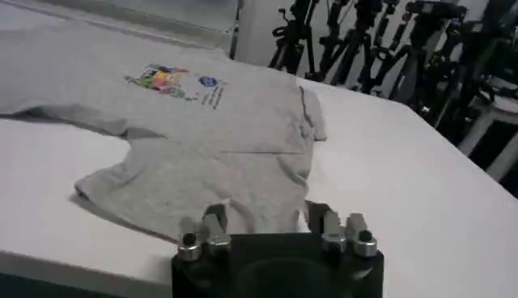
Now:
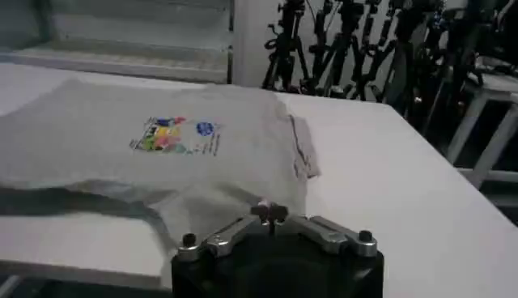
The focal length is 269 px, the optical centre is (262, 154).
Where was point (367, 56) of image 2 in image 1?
[376, 58]
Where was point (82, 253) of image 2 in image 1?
out of view
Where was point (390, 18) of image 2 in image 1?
[405, 22]
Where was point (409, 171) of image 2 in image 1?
[437, 174]
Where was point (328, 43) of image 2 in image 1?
[340, 36]
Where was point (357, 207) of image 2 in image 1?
[384, 208]
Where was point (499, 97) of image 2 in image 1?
[506, 118]
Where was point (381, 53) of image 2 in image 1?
[391, 58]
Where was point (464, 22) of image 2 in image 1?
[481, 35]
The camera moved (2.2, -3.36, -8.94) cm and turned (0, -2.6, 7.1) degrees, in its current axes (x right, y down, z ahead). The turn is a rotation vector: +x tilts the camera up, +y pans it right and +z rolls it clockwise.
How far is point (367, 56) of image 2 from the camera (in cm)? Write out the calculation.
In image 1: (376, 58)
Lens distortion: small
Corrected for the turn = (376, 58) rotated by (0, 2.6, -7.1) degrees = (378, 42)
Disparity in y = 42 − 56 = -14 px
Pixels from centre = 42 − 154 = -112 px
Depth = (focal length × move down − pixels from centre × move ahead) ÷ disparity = (269 × (-3.36) − (-112) × (-8.94)) ÷ (-14) = (-903.84 − 1001.28) ÷ (-14) = -1905.12 ÷ (-14) = 136.1 cm
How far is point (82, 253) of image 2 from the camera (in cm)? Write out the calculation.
In image 1: out of view, so can't triangulate
Depth ≈ 28.7 cm
